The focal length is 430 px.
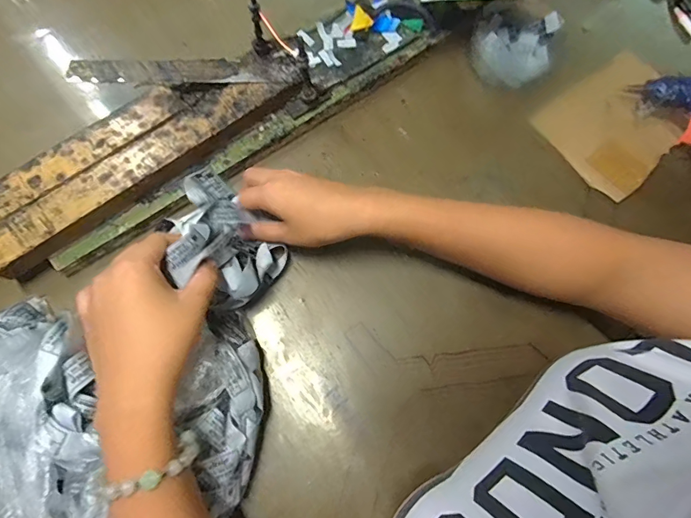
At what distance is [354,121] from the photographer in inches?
18.02

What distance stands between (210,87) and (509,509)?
420 millimetres

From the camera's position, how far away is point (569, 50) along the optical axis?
18.73 inches

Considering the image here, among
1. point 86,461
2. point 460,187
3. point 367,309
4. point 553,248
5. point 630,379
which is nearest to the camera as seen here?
point 630,379

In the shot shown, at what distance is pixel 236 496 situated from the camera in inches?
12.56

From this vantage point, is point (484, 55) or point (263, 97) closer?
point (263, 97)

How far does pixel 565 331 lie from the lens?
383 mm

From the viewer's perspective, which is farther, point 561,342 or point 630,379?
point 561,342

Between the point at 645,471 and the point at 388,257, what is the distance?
261 millimetres

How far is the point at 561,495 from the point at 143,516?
8.68 inches

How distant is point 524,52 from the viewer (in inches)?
18.68

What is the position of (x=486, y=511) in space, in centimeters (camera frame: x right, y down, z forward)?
(7.4, 13.2, 21.8)

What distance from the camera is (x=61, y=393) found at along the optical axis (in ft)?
0.894

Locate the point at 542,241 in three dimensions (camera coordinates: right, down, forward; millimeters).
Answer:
(153, -14, 323)

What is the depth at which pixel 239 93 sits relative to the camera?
1.373ft

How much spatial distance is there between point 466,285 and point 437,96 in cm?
21.5

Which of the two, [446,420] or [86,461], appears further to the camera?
[446,420]

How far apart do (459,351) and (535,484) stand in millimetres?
170

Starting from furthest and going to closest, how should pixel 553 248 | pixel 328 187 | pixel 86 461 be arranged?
1. pixel 328 187
2. pixel 553 248
3. pixel 86 461

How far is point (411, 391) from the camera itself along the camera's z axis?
37.4 cm

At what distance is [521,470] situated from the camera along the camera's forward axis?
0.231 meters

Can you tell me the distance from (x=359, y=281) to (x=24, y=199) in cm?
30.0

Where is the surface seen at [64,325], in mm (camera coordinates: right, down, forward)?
(-190, 45, 297)
